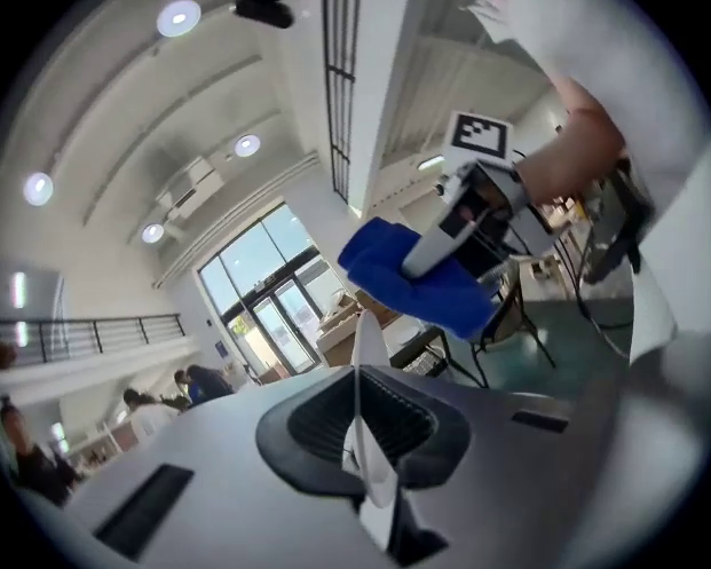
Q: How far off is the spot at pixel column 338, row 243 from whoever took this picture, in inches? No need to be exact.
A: 167 in.
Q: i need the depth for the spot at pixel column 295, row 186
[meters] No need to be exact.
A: 4.30 m.
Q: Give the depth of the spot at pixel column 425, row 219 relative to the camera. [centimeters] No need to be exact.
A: 445 cm.
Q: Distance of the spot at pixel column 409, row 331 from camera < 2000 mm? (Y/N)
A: Y.
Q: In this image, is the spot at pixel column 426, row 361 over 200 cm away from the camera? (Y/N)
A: N.
